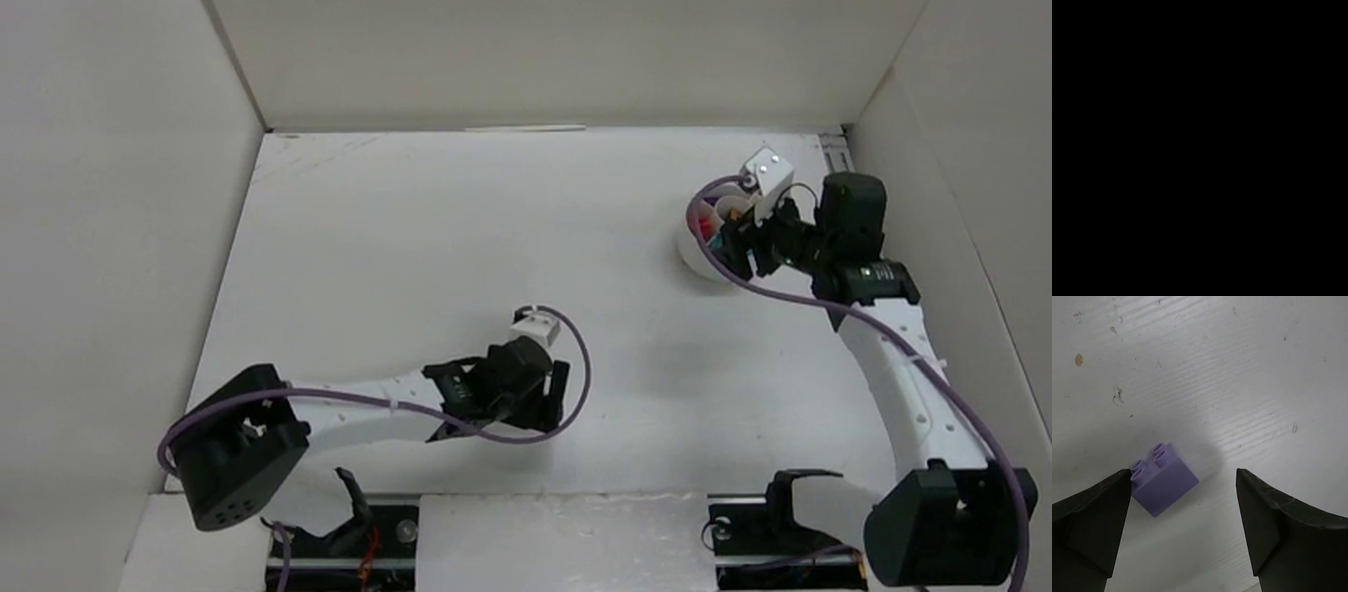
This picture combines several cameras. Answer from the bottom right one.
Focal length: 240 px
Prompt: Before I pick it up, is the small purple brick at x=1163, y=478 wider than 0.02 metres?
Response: Yes

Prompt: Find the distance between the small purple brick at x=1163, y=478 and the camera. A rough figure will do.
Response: Looks like 0.13 metres.

